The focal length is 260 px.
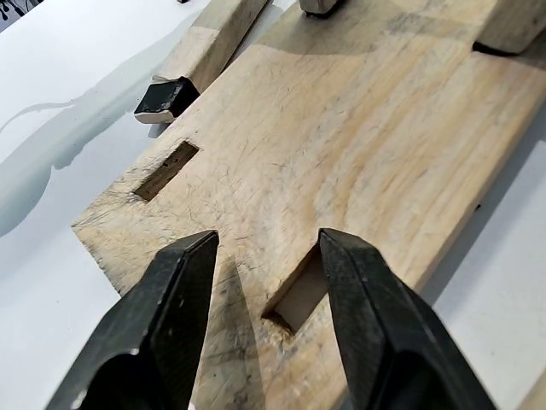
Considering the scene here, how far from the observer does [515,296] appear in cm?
9.2

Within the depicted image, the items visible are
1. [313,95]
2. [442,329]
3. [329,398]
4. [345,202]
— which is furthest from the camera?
[313,95]

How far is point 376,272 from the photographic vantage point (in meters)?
0.066

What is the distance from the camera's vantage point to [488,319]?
9.1cm

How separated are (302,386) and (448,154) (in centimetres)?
10.0

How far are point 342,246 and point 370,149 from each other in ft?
0.183

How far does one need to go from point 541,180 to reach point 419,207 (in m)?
0.058

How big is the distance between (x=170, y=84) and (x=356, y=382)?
0.192 meters

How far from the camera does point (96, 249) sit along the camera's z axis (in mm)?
123

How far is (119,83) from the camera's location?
237mm

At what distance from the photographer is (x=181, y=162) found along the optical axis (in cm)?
13.7

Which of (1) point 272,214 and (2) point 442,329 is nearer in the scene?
(2) point 442,329

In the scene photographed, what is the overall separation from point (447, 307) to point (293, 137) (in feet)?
0.313

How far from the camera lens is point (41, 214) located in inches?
7.32

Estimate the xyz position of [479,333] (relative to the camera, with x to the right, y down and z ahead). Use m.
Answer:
(0.073, 0.040, 0.090)

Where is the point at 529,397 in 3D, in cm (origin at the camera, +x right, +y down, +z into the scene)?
(8.2, 5.6, 7.9)

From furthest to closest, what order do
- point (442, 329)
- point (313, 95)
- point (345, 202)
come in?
point (313, 95)
point (345, 202)
point (442, 329)

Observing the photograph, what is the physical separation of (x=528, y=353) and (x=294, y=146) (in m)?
0.115

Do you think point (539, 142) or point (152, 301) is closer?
point (152, 301)

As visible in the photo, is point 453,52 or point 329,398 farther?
point 453,52

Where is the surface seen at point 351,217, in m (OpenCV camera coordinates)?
(0.032, -0.001, 0.102)

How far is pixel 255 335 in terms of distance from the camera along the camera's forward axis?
3.62 inches

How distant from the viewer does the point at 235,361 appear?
9.0 cm
